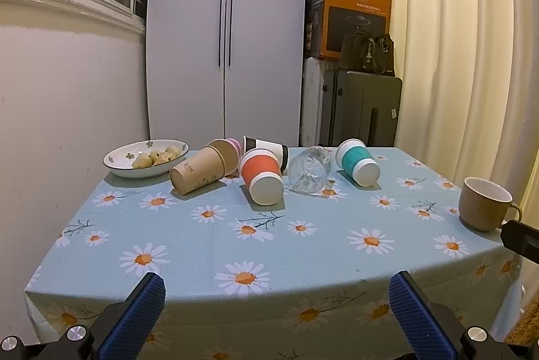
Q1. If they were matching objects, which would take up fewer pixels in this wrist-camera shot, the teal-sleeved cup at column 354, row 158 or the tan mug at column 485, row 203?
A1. the teal-sleeved cup

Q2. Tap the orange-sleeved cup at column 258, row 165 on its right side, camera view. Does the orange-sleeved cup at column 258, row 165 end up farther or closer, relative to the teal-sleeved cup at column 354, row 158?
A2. farther

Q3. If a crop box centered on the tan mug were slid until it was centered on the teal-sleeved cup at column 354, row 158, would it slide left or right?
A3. left

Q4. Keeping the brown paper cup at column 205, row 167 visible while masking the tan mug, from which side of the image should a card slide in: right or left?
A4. right

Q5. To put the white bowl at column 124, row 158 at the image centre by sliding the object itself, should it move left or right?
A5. right

